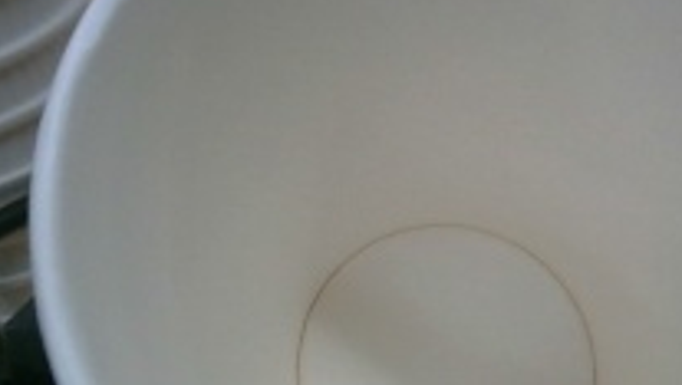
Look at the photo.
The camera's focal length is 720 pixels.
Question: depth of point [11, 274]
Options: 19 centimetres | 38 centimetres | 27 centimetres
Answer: 19 centimetres

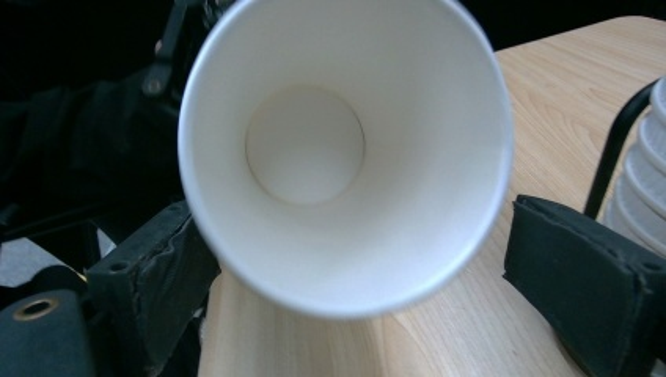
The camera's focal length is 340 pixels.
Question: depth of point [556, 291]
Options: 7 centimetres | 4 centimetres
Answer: 7 centimetres

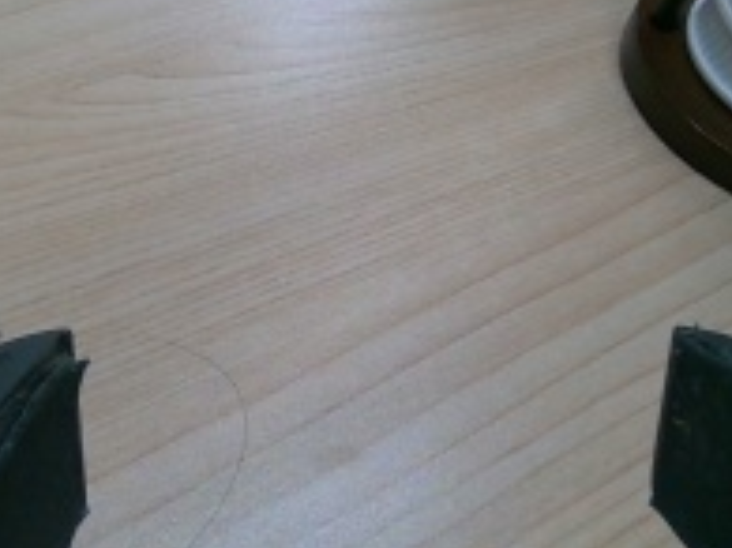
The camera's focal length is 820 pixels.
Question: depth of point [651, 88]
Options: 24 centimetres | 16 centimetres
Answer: 24 centimetres

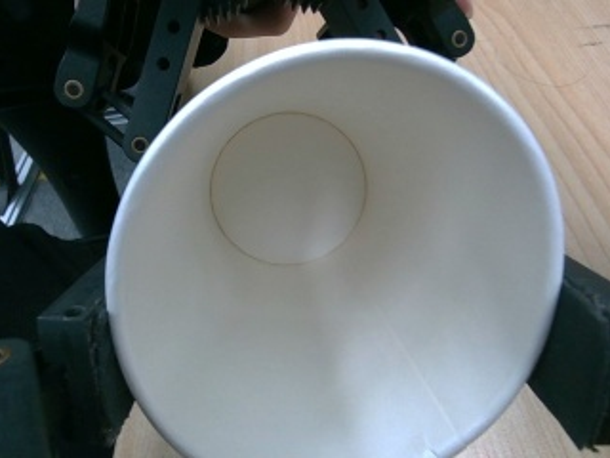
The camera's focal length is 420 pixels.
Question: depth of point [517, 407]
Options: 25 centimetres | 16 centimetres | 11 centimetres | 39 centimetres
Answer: 16 centimetres

